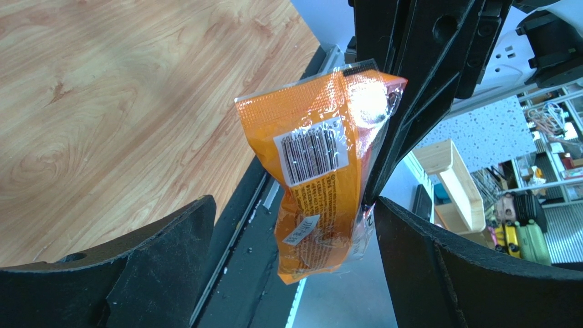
Q: Estimate the orange pack's position minus the fingertip point, component-wise along the camera axes x right, y down, z forward, in inches.
A: 0.3, -1.3, -2.0
Q: Tell me the coordinates of the barcode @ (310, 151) in the camera's frame of reference, where the axes are x right, y down, z forward, in inches.
A: 0.2, -0.2, 4.0
